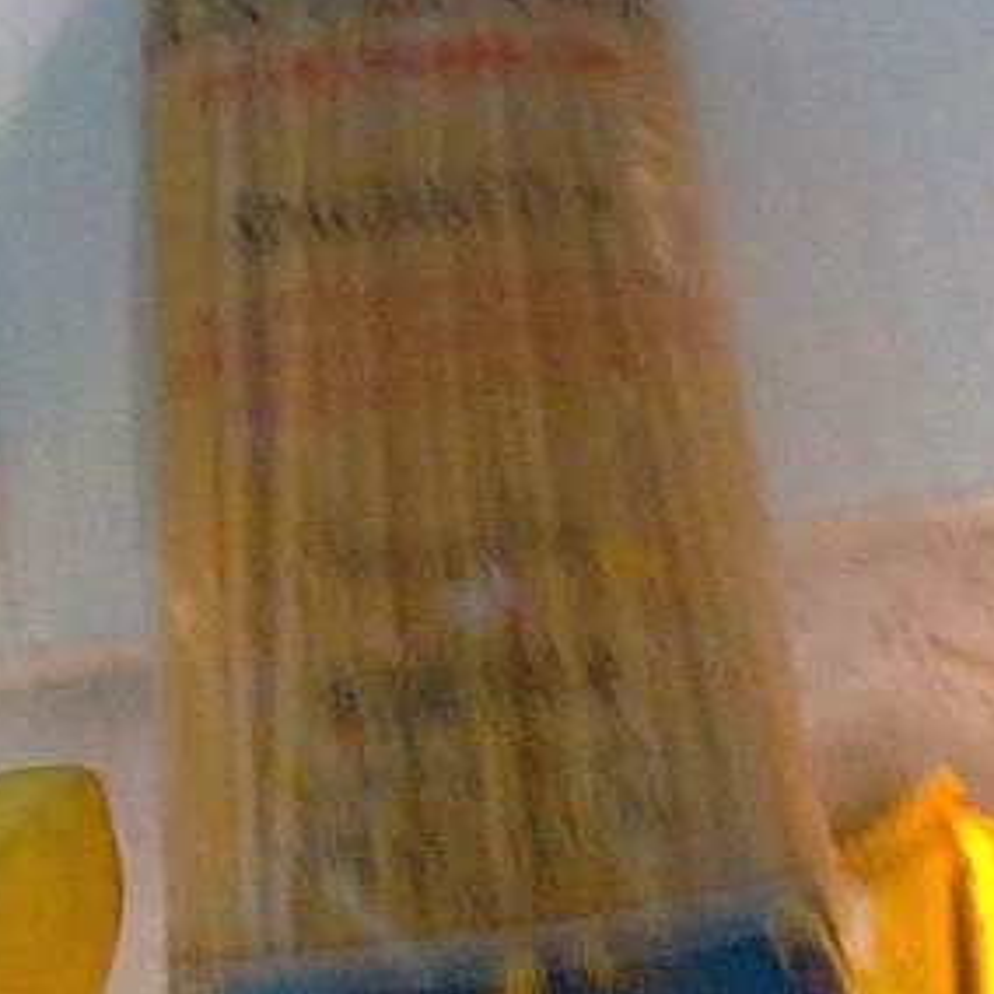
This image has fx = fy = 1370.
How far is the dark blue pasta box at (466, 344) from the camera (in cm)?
16.2
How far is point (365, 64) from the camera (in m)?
0.172
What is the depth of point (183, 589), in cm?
15.0
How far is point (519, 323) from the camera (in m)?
0.161
